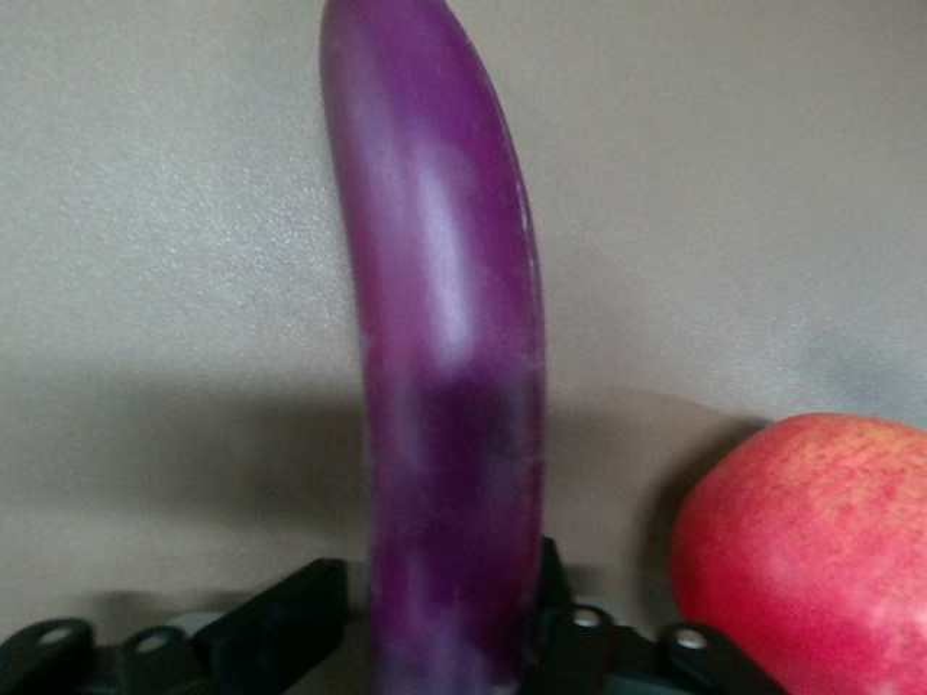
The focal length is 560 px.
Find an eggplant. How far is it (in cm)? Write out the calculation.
Location: (442, 333)
Edge pixels: (363, 352), (543, 336)
Span in the image = sqrt((543 - 363)^2 + (352 - 336)^2) = 181 px
Real span ≈ 3.6 cm
Distance from the camera = focal length * real span / span in the image = 560 * 3.6 / 181 = 11.1 cm
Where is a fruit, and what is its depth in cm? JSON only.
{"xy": [804, 559], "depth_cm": 11.5}
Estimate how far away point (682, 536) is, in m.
0.138
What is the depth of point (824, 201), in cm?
17.6
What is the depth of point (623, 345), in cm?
16.0
